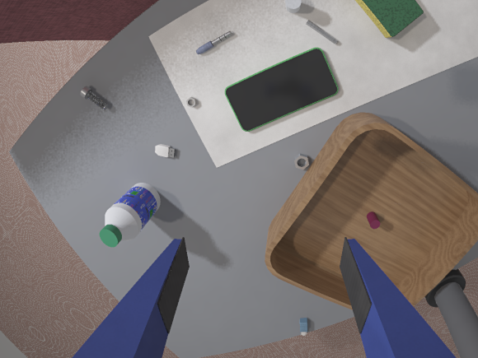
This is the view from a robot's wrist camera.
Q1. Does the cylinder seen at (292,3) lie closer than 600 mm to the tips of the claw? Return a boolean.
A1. True

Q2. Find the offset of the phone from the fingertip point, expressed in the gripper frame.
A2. 23 mm right / 38 mm up / 284 mm forward.

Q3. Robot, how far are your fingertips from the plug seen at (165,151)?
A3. Approx. 335 mm.

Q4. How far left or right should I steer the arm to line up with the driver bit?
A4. 74 mm right.

